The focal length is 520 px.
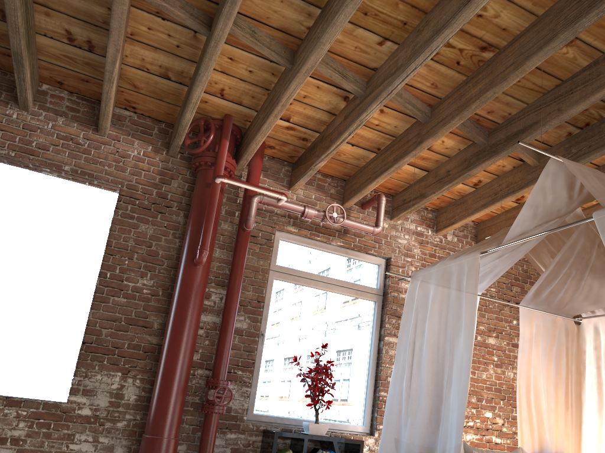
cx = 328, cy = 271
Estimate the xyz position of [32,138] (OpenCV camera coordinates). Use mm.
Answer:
(-2381, -1067, 4188)

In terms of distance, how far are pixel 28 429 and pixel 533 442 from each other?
385cm

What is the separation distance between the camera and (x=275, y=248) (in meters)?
5.00

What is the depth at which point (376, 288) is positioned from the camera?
5.40 metres

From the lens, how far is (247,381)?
4.56 metres

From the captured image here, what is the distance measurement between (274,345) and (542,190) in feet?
8.86

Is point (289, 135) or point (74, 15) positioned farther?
point (289, 135)

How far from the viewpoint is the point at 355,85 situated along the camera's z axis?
3820mm

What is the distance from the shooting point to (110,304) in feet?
13.8

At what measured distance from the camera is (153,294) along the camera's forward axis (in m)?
4.36

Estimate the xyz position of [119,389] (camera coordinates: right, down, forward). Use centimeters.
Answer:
(-164, 93, 411)

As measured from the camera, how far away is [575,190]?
3331 millimetres

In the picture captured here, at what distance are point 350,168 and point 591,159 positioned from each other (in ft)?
7.02

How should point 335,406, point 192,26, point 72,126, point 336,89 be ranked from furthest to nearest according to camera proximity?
point 335,406 > point 72,126 > point 336,89 > point 192,26

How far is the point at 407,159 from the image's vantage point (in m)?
4.37

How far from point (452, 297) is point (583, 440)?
213cm

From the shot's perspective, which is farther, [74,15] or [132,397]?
[132,397]

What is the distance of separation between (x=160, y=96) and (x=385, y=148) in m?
1.98

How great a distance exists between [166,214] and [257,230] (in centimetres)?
82

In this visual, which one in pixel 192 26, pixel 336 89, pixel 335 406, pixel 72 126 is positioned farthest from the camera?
pixel 335 406

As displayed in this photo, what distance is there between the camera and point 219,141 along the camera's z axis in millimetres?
4409

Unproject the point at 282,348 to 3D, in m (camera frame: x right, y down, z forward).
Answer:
(-0.43, 0.72, 4.85)

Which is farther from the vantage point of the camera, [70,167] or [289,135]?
[289,135]
